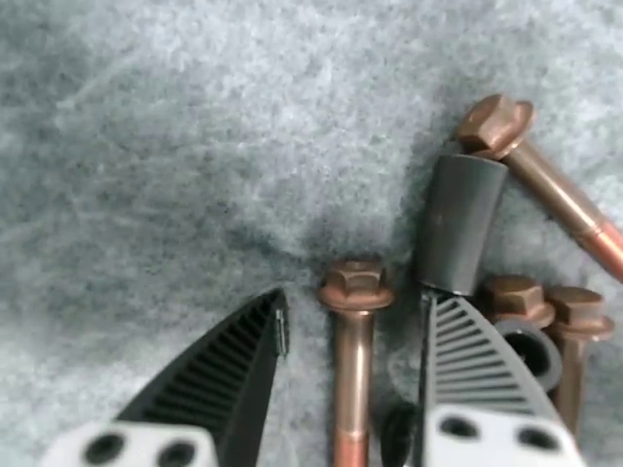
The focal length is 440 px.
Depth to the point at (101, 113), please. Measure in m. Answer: 0.099 m
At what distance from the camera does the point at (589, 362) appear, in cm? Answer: 12.4 cm
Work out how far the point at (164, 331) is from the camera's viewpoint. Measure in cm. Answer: 10.5 cm
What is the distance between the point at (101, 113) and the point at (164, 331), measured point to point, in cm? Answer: 5.2 cm
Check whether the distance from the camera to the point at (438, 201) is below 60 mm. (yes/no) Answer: no
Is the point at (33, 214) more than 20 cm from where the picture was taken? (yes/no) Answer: no
